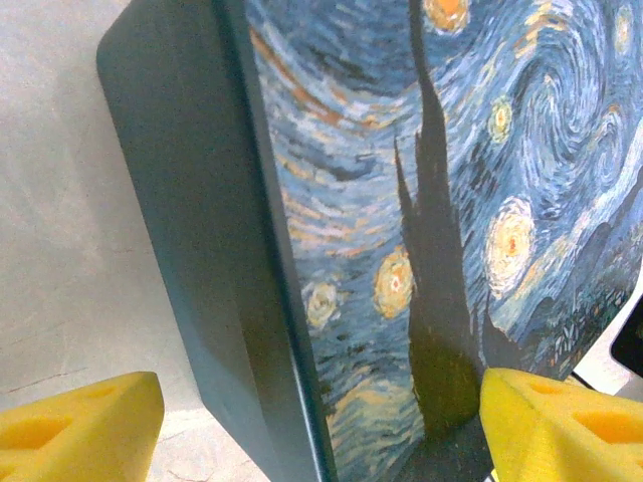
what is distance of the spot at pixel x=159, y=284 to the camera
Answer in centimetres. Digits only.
11.5
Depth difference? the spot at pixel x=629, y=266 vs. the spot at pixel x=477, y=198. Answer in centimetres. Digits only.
7.2
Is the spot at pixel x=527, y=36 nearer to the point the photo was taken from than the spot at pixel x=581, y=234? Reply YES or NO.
YES.
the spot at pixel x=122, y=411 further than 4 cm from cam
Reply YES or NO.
YES.
